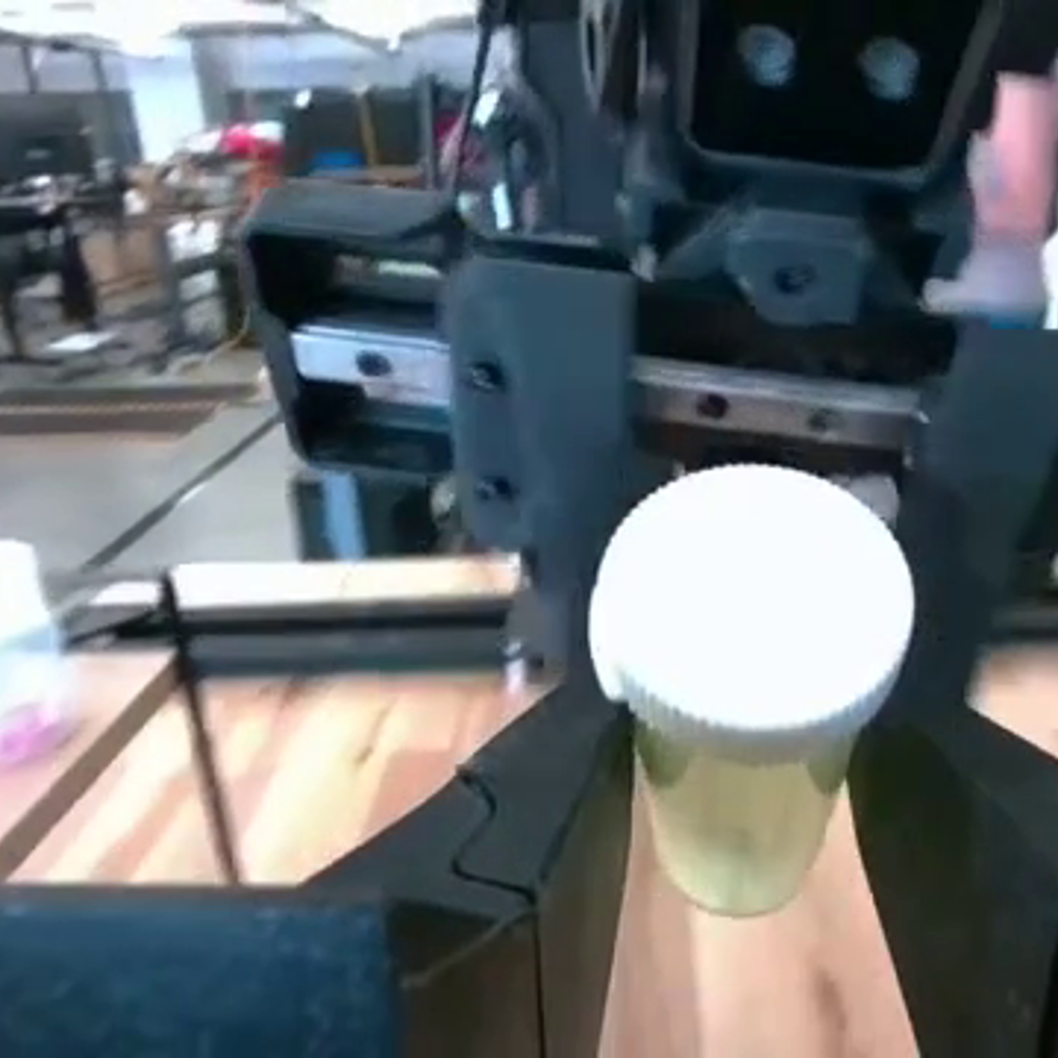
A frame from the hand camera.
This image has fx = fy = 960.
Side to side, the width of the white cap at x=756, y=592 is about 2.9 centimetres.
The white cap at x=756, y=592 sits 8.7 centimetres from the camera.
